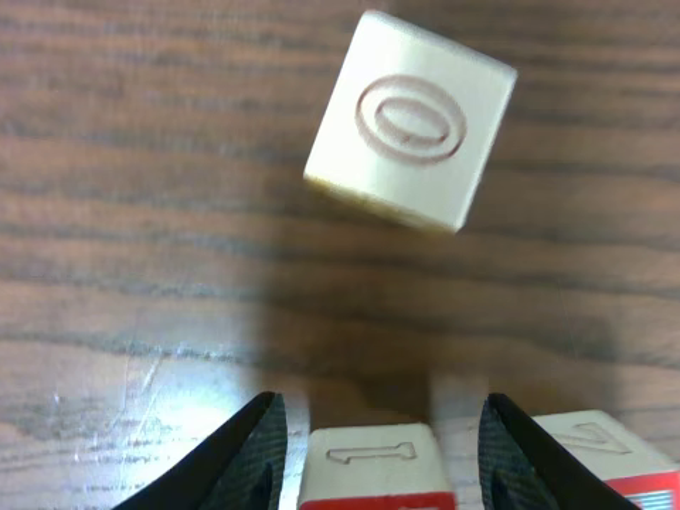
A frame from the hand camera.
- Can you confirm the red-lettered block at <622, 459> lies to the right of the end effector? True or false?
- true
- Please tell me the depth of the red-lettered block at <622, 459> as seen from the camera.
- 0.092m
